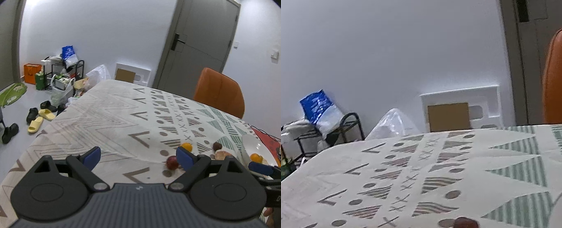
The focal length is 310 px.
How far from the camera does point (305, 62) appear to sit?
2066 mm

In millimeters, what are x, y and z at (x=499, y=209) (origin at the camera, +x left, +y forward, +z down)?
(-79, 293, 95)

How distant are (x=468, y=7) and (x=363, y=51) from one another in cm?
70.6

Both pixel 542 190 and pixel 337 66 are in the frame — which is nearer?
pixel 542 190

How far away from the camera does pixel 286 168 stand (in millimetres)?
2152

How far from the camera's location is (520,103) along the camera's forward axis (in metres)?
1.69

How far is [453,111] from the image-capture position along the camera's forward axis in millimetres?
1776

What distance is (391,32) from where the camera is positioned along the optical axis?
71.52 inches

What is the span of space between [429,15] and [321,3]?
0.75 m

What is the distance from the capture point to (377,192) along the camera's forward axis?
15.33 inches

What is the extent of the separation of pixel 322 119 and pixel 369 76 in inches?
15.95

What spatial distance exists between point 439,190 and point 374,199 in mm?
83

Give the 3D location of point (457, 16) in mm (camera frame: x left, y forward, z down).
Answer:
(-191, 1663, -554)

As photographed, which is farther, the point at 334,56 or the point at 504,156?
the point at 334,56

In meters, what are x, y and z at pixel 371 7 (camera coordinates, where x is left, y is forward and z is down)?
(0.310, 1.801, -0.666)

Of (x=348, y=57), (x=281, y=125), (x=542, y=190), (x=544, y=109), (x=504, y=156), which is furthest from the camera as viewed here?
(x=281, y=125)

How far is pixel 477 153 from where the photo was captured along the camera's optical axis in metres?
0.44

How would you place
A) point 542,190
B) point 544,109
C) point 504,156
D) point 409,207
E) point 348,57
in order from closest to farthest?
point 542,190
point 409,207
point 504,156
point 544,109
point 348,57

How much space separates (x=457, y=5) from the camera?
164.6cm

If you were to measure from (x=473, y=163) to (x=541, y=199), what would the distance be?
4.87 inches

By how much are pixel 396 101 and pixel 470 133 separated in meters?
1.43

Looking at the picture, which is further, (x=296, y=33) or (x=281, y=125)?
(x=281, y=125)

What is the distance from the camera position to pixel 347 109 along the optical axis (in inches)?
81.57
